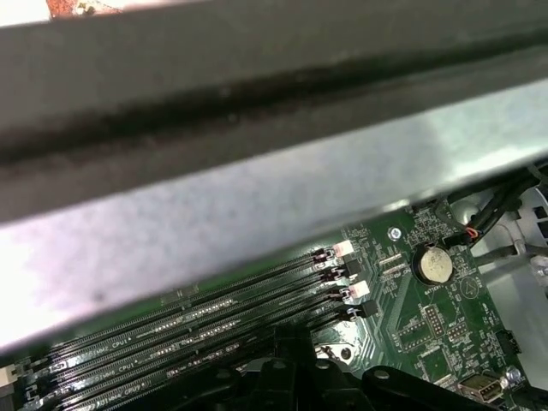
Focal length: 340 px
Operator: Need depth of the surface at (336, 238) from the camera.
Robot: ~0.180 m.
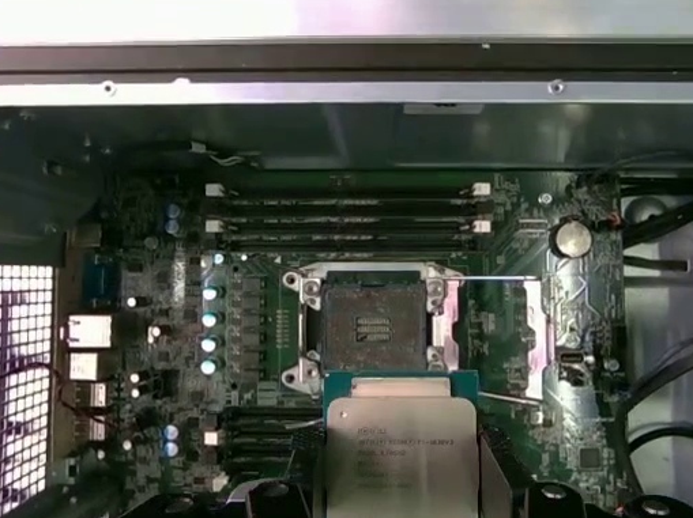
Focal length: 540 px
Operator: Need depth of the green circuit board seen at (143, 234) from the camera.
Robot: ~0.318 m.
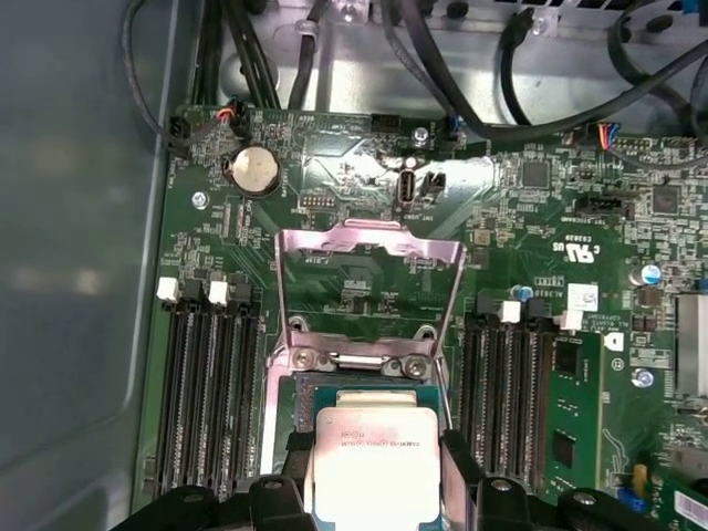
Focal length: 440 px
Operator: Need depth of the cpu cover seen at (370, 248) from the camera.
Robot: ~0.192 m.
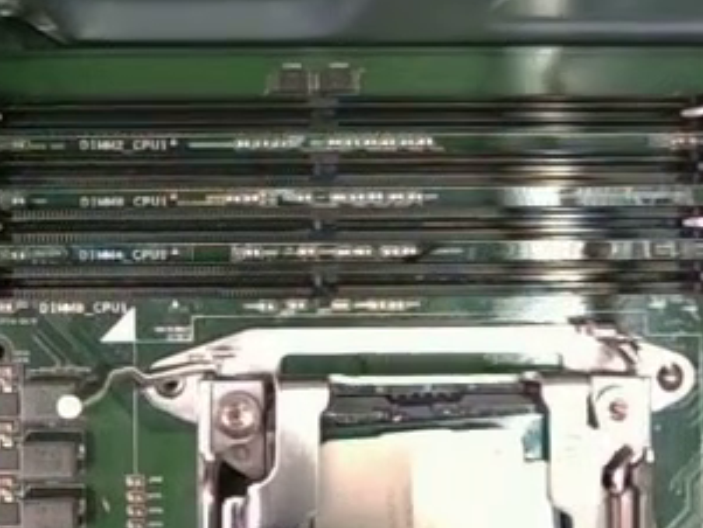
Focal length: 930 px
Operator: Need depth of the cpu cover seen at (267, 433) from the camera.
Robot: ~0.169 m.
